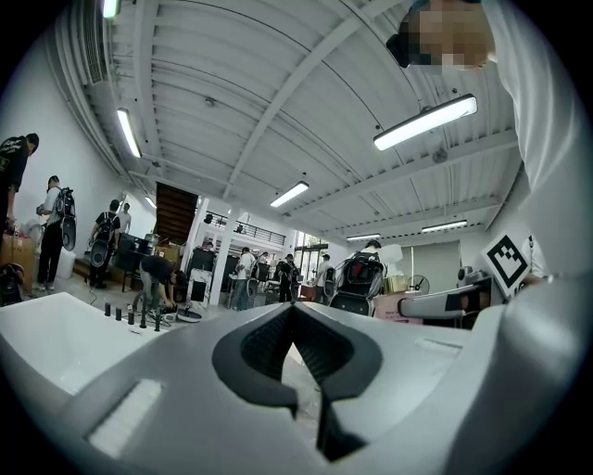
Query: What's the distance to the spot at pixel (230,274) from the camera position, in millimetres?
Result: The camera is 3563 mm from the spot at pixel (230,274).
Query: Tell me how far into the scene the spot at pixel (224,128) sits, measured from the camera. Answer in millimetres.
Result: It's about 1599 mm away.
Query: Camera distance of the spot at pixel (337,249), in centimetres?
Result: The camera is 519.4 cm from the spot at pixel (337,249).
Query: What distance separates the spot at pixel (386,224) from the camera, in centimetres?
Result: Close to 360.7 cm.
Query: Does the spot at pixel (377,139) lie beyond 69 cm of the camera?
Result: Yes.
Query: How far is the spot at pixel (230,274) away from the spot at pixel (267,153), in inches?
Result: 122.3 in
